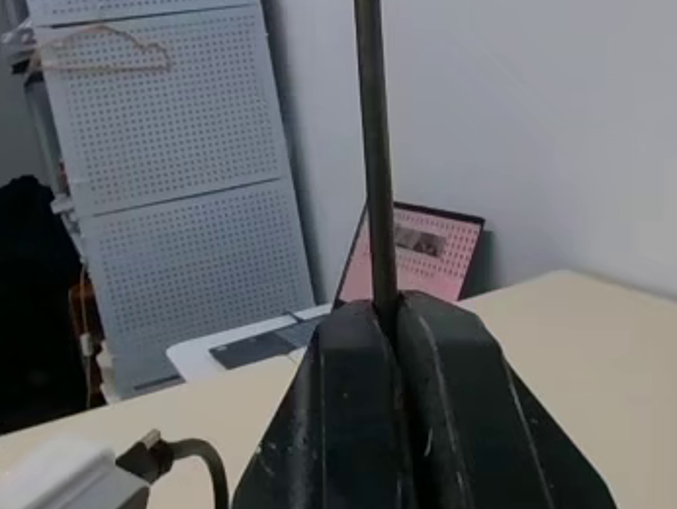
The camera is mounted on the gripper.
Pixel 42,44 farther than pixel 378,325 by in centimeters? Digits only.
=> 125.9
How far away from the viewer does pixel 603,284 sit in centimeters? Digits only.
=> 87.8
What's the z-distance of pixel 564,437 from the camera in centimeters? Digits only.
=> 6.9
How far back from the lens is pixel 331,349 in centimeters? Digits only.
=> 8.0
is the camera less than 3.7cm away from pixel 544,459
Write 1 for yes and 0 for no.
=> 0
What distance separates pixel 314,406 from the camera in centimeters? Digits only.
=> 7.3
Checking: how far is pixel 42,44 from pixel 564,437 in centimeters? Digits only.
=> 144.3
